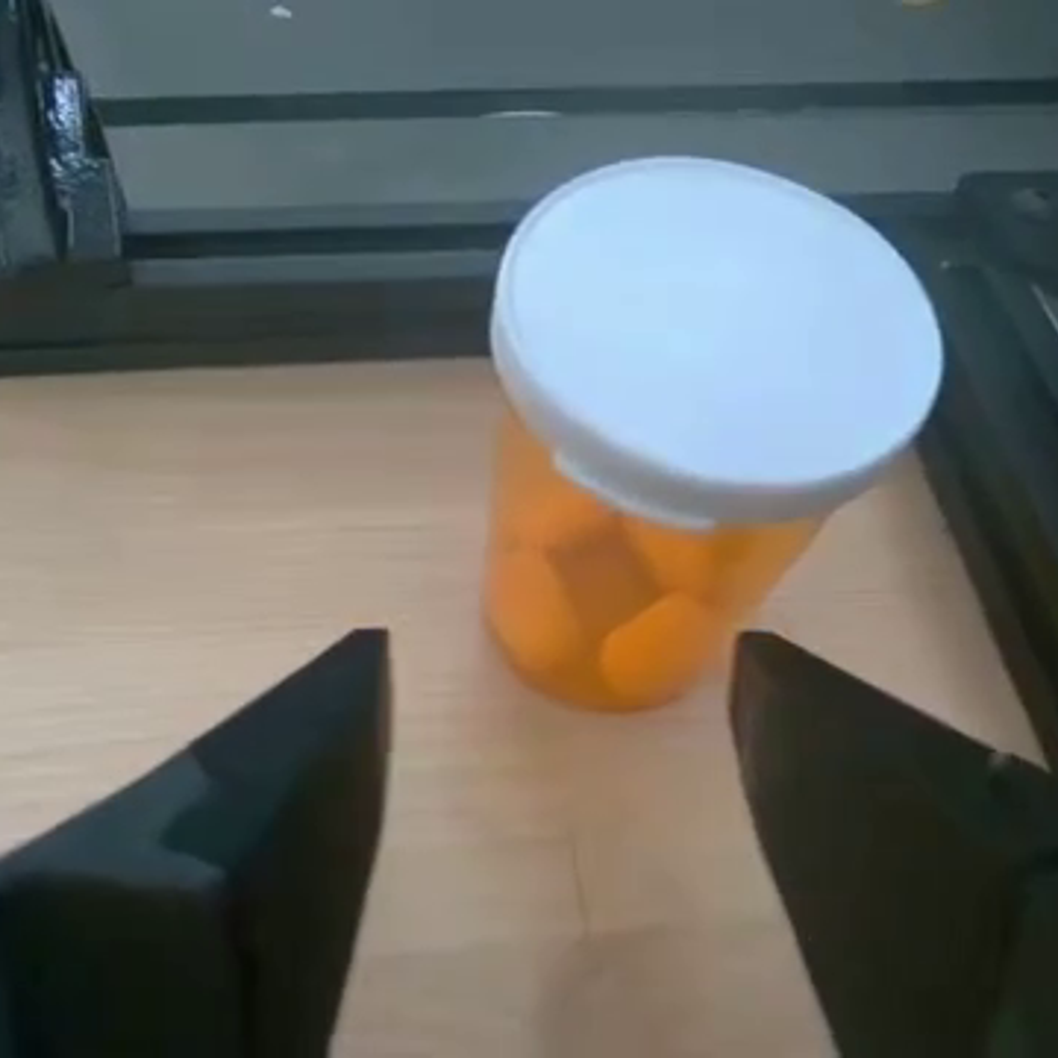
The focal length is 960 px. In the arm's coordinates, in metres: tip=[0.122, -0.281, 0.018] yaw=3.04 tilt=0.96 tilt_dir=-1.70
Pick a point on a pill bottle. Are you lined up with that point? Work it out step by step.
Pill bottle: at (718, 342)
Spot straight below the gripper: (541, 787)
Error right in the picture ≈ 0.014 m
Error up in the picture ≈ 0.025 m
Picture right, in the arm's axes = (cos(yaw), sin(yaw)) = (cos(3.04), sin(3.04)) = (-0.995, 0.101)
Picture up, in the arm's axes = (-sin(yaw), cos(yaw)) = (-0.101, -0.995)
Move = error right · picture right + error up · picture up = 0.014 · (-0.995, 0.101) + 0.025 · (-0.101, -0.995) = (-0.016, -0.023) m
Target = tip + move = (0.122, -0.281) + (-0.016, -0.023) = (0.106, -0.304) m
Distance to move = √((-0.016)² + (-0.023)²) = 0.028 m
Lined up (within 0.02 m)? 0.028 ≥ 0.02, so no
